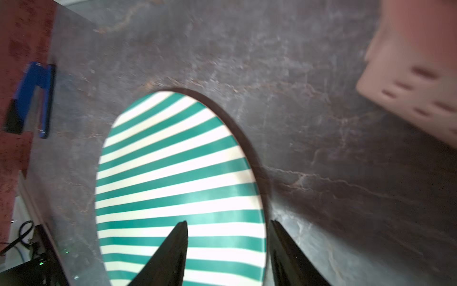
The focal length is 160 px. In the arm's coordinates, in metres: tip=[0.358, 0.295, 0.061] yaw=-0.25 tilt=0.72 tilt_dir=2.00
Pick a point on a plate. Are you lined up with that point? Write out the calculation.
Plate: pixel (172, 173)
Spot straight below the gripper: (250, 210)
Error right in the picture ≈ -0.090 m
Error up in the picture ≈ 0.024 m
Picture right, in the arm's axes = (cos(yaw), sin(yaw)) = (cos(-0.25), sin(-0.25)) = (0.969, -0.247)
Picture up, in the arm's axes = (-sin(yaw), cos(yaw)) = (0.247, 0.969)
Move = error right × picture right + error up × picture up = -0.090 × (0.969, -0.247) + 0.024 × (0.247, 0.969) = (-0.081, 0.045) m
New position = tip + move = (0.358, 0.295) + (-0.081, 0.045) = (0.277, 0.340) m
Distance to move = √((-0.081)² + 0.045²) = 0.093 m
Lined up (within 0.02 m)? 0.093 ≥ 0.02, so no
